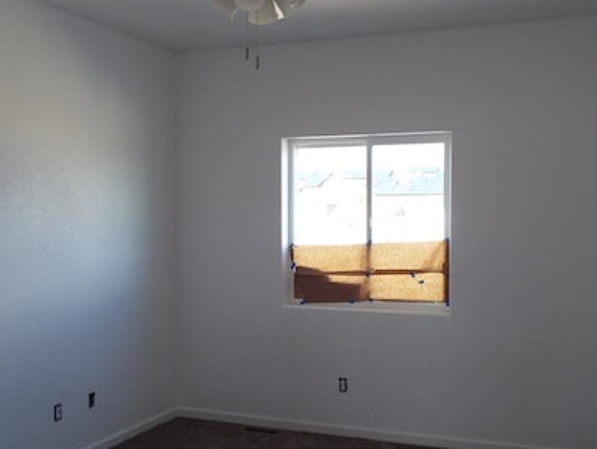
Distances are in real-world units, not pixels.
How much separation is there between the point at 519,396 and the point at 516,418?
14cm

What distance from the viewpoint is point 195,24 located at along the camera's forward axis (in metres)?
4.42

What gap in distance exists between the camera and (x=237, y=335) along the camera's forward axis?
504 cm

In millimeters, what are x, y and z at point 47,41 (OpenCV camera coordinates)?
(-1428, -1039, 4055)

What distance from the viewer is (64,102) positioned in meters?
4.16

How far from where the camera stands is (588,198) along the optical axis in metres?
4.15

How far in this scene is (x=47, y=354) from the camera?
159 inches

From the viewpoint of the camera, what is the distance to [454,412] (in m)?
4.43

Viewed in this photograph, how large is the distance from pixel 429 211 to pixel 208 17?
1.87 metres

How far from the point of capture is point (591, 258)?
415cm

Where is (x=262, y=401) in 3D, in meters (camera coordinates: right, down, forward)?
(-0.26, 1.27, 4.96)

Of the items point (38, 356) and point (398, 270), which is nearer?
point (38, 356)

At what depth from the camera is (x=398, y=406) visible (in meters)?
4.58

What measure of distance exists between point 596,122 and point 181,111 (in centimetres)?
285

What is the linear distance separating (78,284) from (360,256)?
1.86 meters

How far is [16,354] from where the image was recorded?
3813 millimetres

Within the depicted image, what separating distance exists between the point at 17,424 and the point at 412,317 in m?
2.46

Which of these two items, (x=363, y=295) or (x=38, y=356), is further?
(x=363, y=295)

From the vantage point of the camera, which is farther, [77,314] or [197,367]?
[197,367]

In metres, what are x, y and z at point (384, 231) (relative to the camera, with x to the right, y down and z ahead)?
(0.59, 0.05, 4.75)

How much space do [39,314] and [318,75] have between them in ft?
7.75
